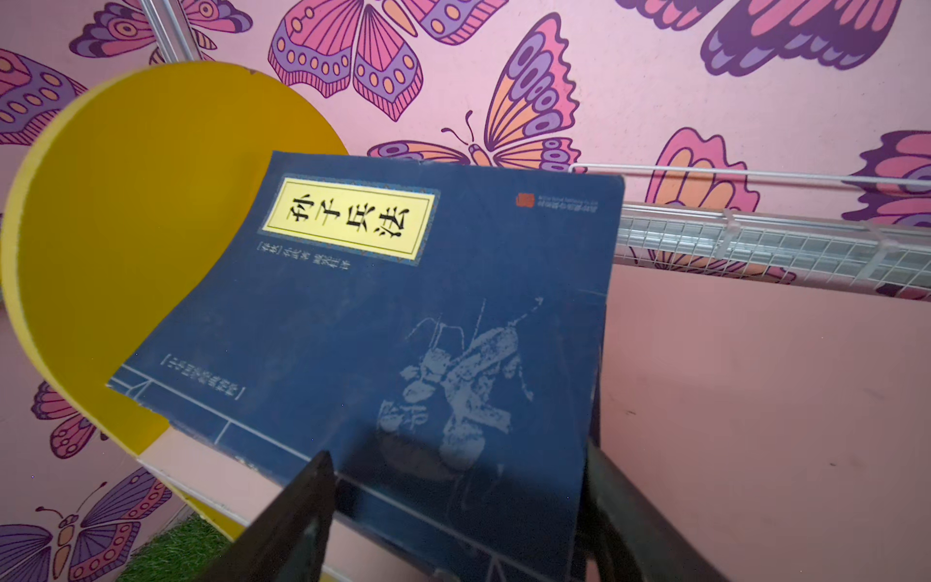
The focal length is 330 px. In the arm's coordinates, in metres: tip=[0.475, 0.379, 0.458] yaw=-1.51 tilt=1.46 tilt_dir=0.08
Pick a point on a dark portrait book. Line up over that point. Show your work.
Dark portrait book: pixel (389, 328)
Going straight down, the gripper lands at: (453, 471)
Gap right in the image ≈ -0.023 m
Gap up in the image ≈ 0.045 m
Image right, in the arm's axes = (cos(yaw), sin(yaw)) = (cos(-1.51), sin(-1.51)) = (0.061, -0.998)
Image up, in the arm's axes = (-sin(yaw), cos(yaw)) = (0.998, 0.061)
Move = gap right × image right + gap up × image up = -0.023 × (0.061, -0.998) + 0.045 × (0.998, 0.061) = (0.044, 0.026) m
New position = tip + move = (0.475, 0.379) + (0.044, 0.026) = (0.519, 0.405) m
Distance to move = √(0.044² + 0.026²) = 0.051 m
Lined up already (within 0.02 m)? 0.051 ≥ 0.02, so no
